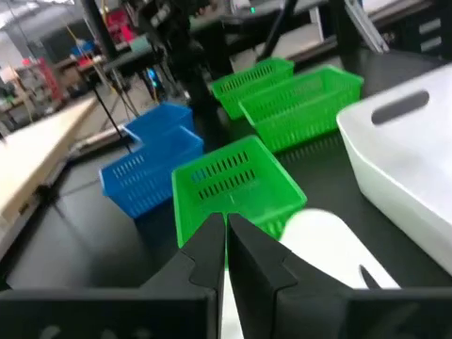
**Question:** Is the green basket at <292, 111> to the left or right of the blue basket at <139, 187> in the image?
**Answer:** right

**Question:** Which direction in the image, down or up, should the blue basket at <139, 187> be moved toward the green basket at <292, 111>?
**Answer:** up

